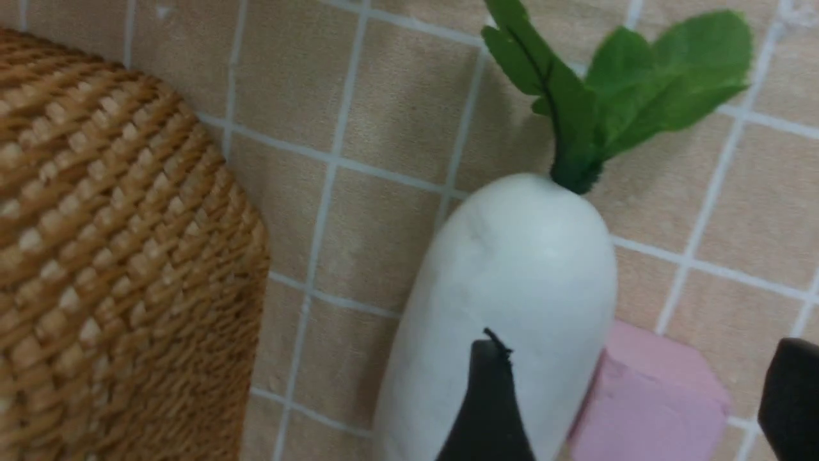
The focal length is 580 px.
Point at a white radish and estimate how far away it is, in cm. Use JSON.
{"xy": [511, 287], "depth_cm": 14.3}
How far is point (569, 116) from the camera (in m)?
0.142
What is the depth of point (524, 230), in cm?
14.1
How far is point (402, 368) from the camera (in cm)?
15.7
